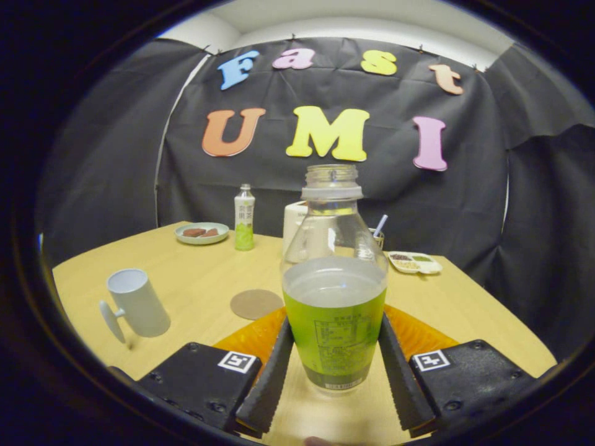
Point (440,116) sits 0.575 m from the camera.
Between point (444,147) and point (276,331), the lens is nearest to point (276,331).
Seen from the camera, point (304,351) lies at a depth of 0.115 m.
